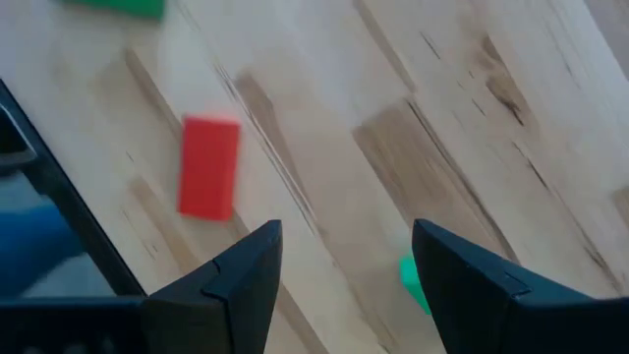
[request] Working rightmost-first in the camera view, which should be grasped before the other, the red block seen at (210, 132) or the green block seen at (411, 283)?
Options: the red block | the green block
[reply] the green block
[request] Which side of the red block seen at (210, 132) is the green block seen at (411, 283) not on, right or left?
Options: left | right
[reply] left
